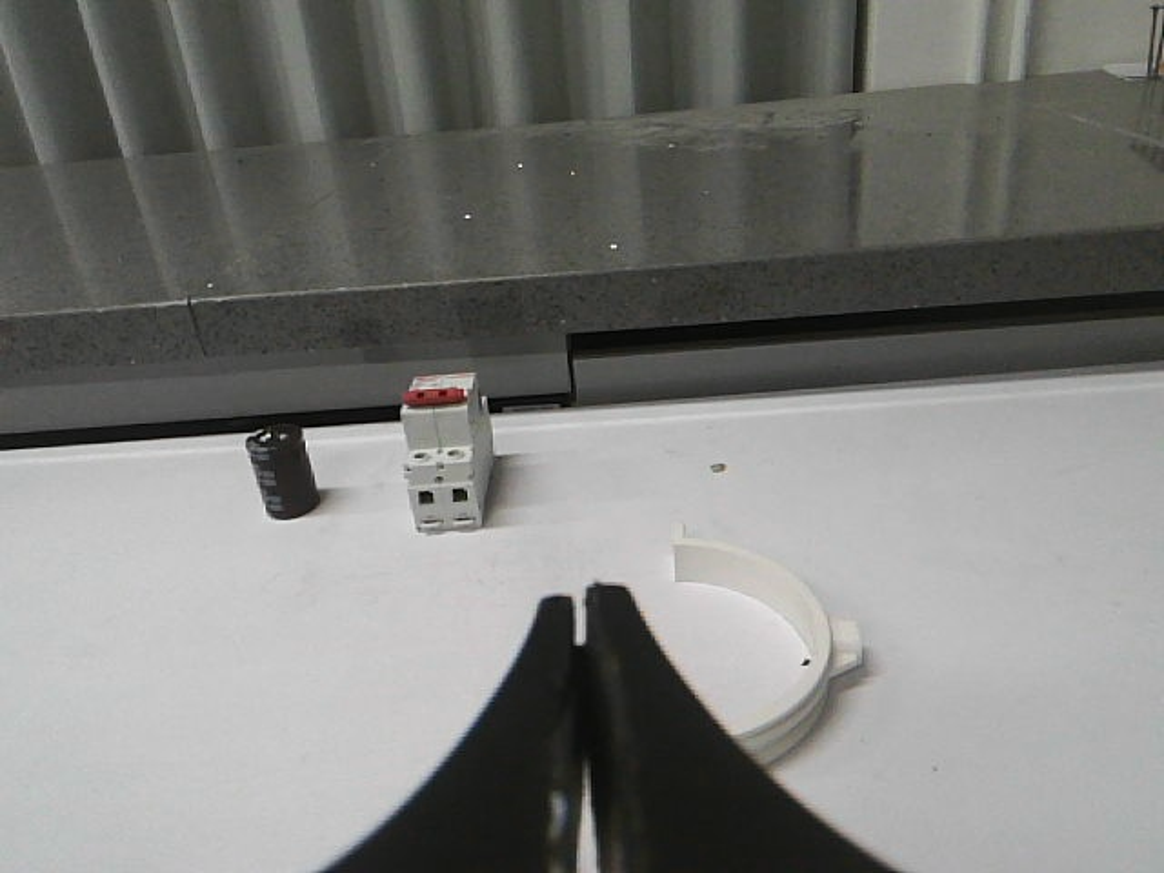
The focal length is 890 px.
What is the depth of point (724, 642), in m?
0.38
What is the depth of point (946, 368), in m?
0.58
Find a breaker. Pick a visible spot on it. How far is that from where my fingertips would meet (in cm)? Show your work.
Where the fingertips would meet: at (599, 661), depth: about 11.7 cm
Breaker: at (446, 410), depth: about 46.2 cm
Forward = object depth - fingertip depth = 46.2 - 11.7 = 34.5 cm
Right of the fingertips: about -7.0 cm
Down from the fingertips: about -3.5 cm
Straight-line distance = sqrt(forward^2 + right^2 + down^2) = sqrt(34.5^2 + (-7.0)^2 + (-3.5)^2) = 35.4 cm
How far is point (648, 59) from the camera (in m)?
1.01
